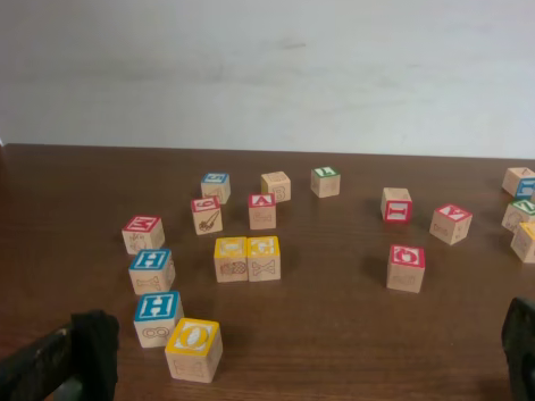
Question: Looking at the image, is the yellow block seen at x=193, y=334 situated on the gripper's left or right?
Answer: Left

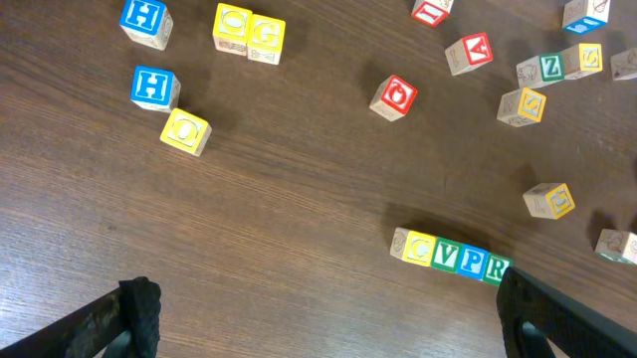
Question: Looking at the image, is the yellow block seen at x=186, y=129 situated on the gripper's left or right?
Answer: Left

